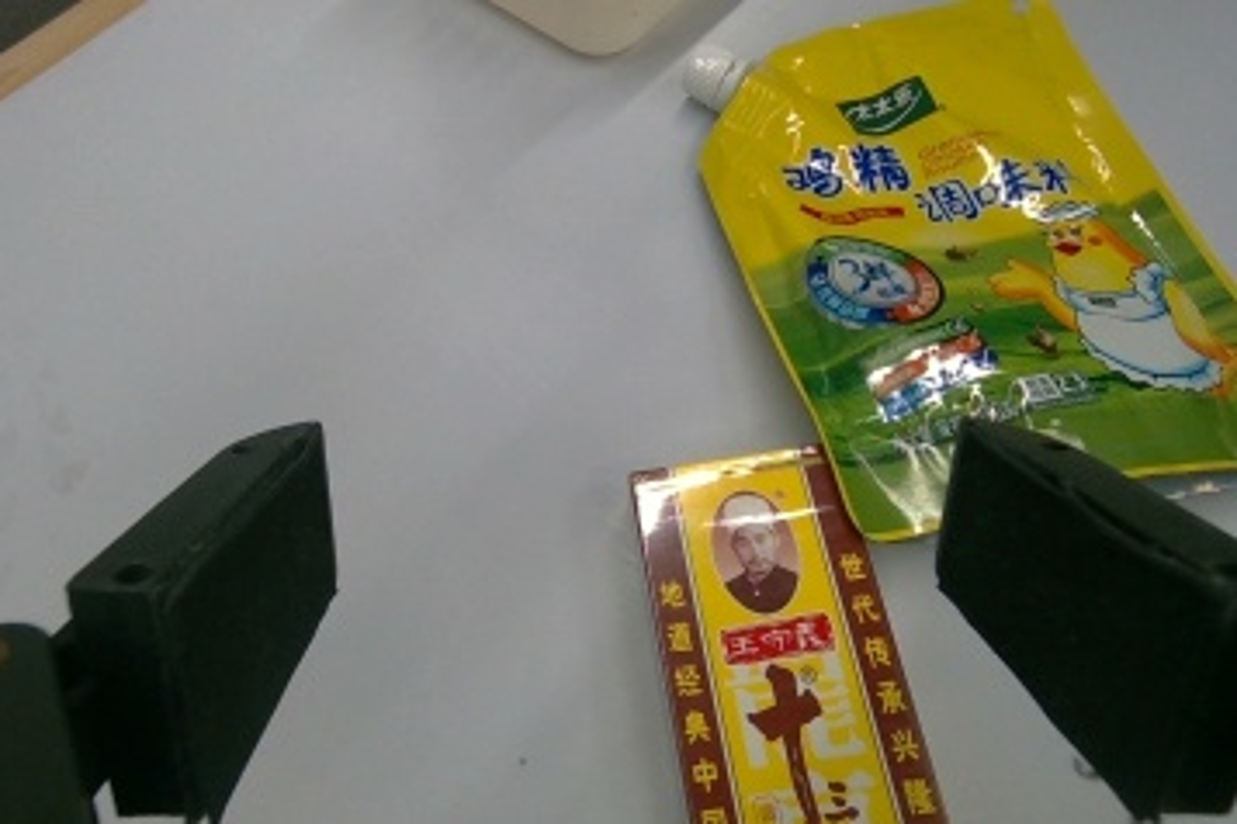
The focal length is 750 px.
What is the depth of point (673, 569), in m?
0.20
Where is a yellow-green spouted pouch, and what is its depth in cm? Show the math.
Position in the image: (978, 244)
Endpoints: (758, 306), (1190, 224)
Size in pixels = √((1190 − 758)² + (306 − 224)²) = 440 px
Real size ≈ 14.7 cm
Distance = focal length × real size ÷ size in pixels = 750 × 14.7 ÷ 440 = 25.1 cm
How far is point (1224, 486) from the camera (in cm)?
21.6
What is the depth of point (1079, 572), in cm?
7.4
